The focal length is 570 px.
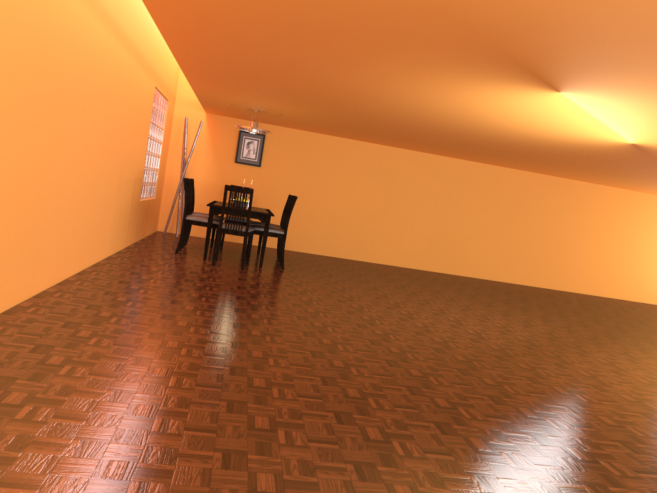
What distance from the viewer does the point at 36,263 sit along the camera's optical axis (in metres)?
3.27

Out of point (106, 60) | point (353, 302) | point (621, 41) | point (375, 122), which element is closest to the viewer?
point (621, 41)

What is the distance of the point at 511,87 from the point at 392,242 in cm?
488

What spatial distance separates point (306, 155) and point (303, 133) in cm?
31

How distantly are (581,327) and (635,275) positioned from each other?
14.0 feet

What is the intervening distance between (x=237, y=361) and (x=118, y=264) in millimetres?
2488

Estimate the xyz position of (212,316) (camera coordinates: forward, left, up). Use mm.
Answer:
(3524, 721, -431)

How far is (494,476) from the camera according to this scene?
1926 mm

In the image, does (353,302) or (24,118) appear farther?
(353,302)

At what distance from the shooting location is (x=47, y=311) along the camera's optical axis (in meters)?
3.03

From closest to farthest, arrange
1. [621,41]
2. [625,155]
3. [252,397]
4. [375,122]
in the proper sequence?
[252,397] → [621,41] → [625,155] → [375,122]

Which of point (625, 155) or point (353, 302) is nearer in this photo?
point (353, 302)

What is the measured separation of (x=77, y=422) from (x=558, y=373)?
281 cm

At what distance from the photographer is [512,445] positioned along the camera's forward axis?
7.32ft

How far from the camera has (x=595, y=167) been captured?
22.5ft

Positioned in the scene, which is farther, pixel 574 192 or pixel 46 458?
pixel 574 192

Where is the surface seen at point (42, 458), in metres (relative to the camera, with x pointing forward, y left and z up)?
(1.57, 0.79, -0.59)

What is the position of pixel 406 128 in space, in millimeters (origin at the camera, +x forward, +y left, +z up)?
(6195, -849, 1282)

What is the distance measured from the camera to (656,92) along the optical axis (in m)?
3.18

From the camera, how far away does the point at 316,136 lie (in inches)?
318

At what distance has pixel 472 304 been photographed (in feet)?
19.1

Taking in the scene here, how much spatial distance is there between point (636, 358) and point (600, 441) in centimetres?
232

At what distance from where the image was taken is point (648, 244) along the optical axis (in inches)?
355
